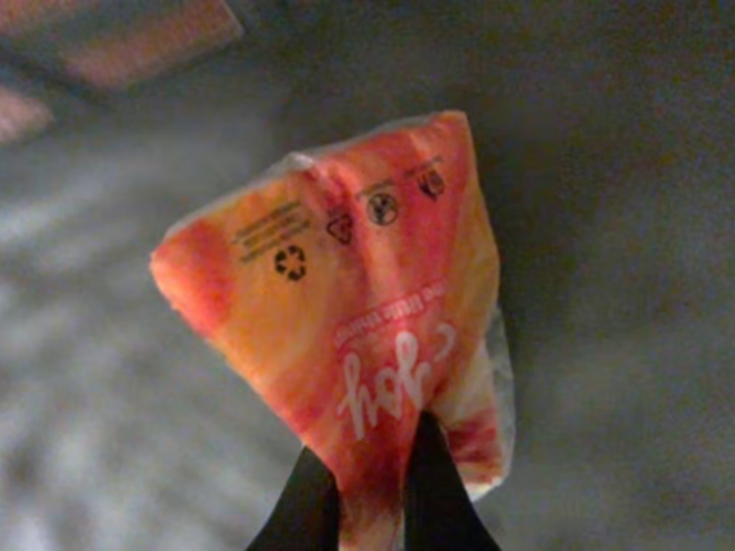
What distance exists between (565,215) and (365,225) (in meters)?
0.05

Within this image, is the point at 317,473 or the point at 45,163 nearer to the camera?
the point at 317,473

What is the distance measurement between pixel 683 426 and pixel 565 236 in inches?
1.94

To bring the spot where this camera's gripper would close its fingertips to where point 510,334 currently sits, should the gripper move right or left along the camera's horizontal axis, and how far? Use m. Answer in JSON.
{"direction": "right", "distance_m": 0.032}

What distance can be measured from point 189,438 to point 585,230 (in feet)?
0.32

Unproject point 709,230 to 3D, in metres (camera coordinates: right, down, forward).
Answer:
(0.069, -0.009, 0.100)

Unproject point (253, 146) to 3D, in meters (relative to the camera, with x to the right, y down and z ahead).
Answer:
(-0.024, -0.027, 0.103)

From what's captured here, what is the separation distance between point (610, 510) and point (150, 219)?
0.394 feet

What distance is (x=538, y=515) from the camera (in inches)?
4.40

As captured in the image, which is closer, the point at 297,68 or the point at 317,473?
the point at 317,473

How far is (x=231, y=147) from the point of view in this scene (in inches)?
4.04

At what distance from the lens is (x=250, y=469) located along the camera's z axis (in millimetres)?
114

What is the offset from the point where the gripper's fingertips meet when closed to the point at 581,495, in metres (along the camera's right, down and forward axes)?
(0.049, 0.015, 0.015)

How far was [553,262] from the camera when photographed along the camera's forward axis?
10.3 cm

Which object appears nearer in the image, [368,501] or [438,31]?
[368,501]

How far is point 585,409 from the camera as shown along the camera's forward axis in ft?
0.35

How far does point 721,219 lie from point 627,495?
6.2 cm

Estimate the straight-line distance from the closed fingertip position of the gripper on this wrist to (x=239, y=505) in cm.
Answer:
4.1

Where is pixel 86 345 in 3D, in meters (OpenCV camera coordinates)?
(-0.064, 0.016, 0.112)

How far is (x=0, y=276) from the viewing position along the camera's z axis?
0.360 feet

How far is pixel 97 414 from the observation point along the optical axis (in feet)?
0.38

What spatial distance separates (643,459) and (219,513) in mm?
97

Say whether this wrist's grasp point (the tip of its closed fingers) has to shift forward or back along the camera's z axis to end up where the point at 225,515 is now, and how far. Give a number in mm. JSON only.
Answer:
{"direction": "forward", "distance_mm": 21}

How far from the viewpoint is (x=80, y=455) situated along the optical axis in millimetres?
116

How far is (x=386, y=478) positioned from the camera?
72 mm
